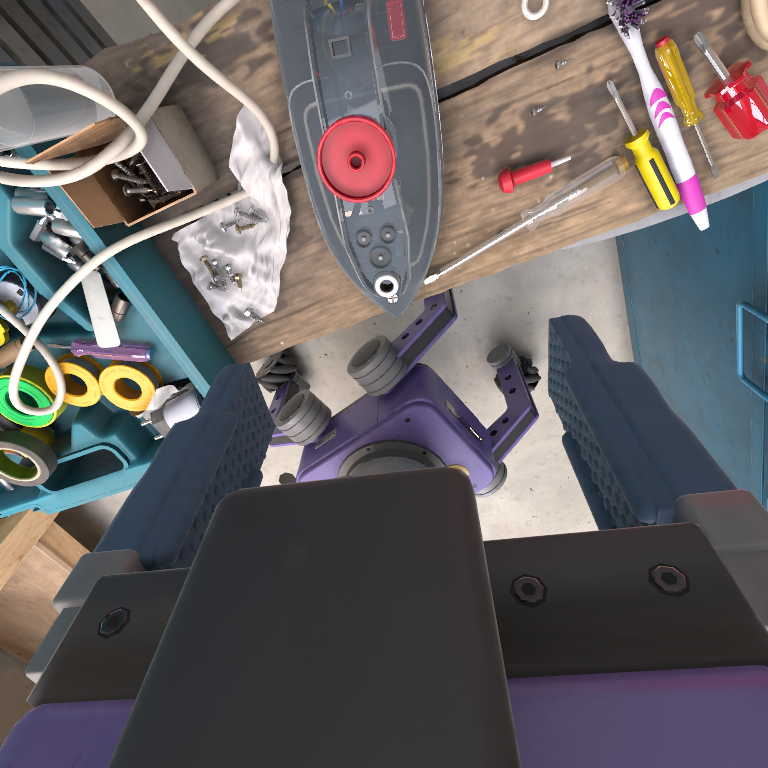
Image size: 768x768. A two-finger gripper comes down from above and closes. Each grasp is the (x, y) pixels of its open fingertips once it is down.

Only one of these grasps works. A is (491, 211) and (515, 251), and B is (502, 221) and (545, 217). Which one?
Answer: A

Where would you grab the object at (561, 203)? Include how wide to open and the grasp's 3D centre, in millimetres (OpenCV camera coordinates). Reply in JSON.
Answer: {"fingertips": [[517, 199], [529, 238]], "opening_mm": 31, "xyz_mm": [105, -123, 356]}

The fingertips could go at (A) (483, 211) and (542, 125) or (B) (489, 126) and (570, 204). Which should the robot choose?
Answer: A

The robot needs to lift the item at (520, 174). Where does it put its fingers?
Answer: [[491, 207], [565, 130]]

